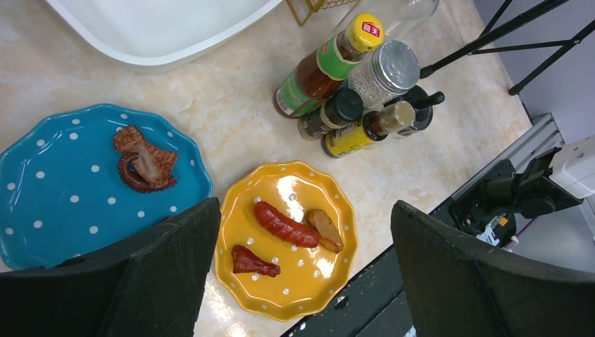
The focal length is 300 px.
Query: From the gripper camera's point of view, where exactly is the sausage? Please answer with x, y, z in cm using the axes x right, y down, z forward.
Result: (-2.2, 6.8, 36.5)
